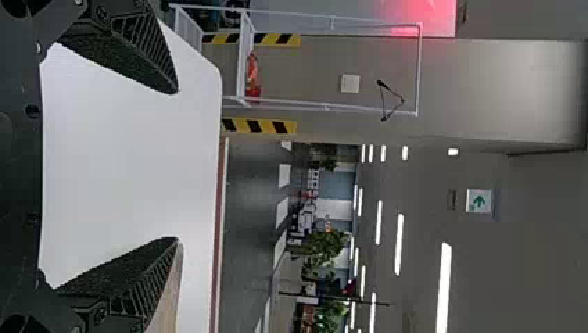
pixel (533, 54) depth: 1.97 m.
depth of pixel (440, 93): 2.02 m.
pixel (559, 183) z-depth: 2.13 m.
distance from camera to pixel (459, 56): 2.02 m.
